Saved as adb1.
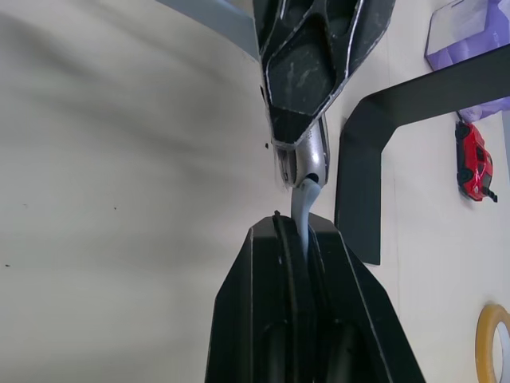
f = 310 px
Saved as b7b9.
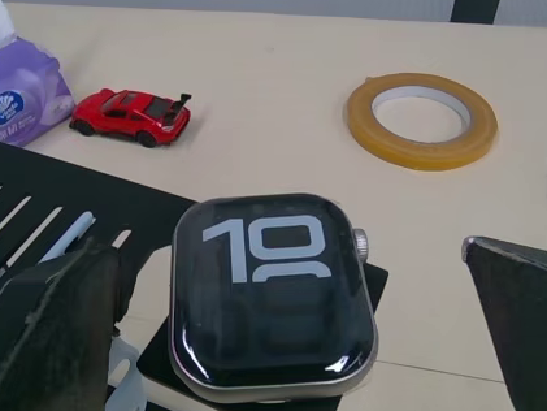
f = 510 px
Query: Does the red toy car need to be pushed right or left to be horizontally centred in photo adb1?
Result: Left
